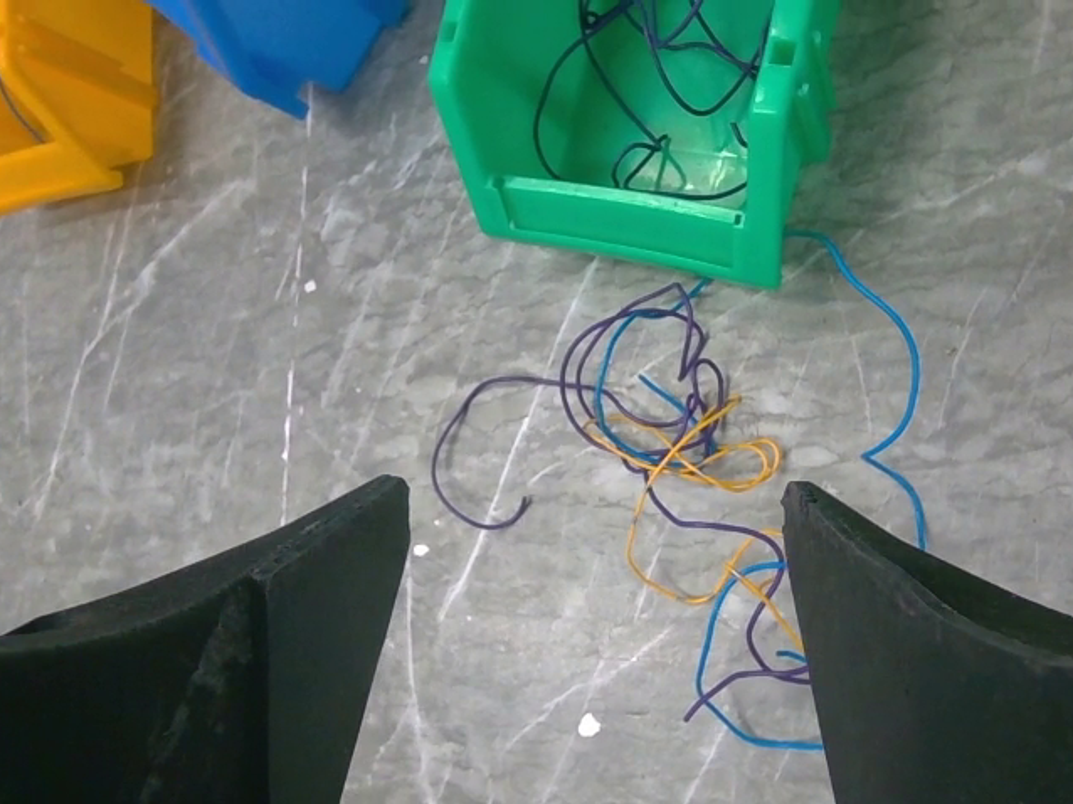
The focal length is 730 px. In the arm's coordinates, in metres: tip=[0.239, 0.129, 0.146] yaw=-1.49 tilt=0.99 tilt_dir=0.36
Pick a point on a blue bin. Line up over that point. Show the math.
Blue bin: at (283, 46)
Going straight down, the gripper lands at: (750, 470)
Offset right in the image ≈ -0.189 m
Offset up in the image ≈ 0.182 m
Image right, in the arm's axes = (cos(yaw), sin(yaw)) = (cos(-1.49), sin(-1.49)) = (0.081, -0.997)
Image up, in the arm's axes = (-sin(yaw), cos(yaw)) = (0.997, 0.081)
Move = offset right * image right + offset up * image up = -0.189 * (0.081, -0.997) + 0.182 * (0.997, 0.081) = (0.166, 0.203) m
Target = tip + move = (0.239, 0.129) + (0.166, 0.203) = (0.405, 0.332) m
Length of the move = sqrt(0.166^2 + 0.203^2) = 0.262 m
Lined up to begin with (within 0.02 m)? 0.262 >= 0.02, so no
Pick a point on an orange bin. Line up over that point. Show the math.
Orange bin: at (69, 74)
Going straight down, the gripper lands at: (750, 470)
Offset right in the image ≈ -0.328 m
Offset up in the image ≈ 0.196 m
Image right, in the arm's axes = (cos(yaw), sin(yaw)) = (cos(-1.49), sin(-1.49)) = (0.081, -0.997)
Image up, in the arm's axes = (-sin(yaw), cos(yaw)) = (0.997, 0.081)
Move = offset right * image right + offset up * image up = -0.328 * (0.081, -0.997) + 0.196 * (0.997, 0.081) = (0.169, 0.343) m
Target = tip + move = (0.239, 0.129) + (0.169, 0.343) = (0.408, 0.472) m
Length of the move = sqrt(0.169^2 + 0.343^2) = 0.382 m
Lined up to begin with (within 0.02 m)? 0.382 >= 0.02, so no
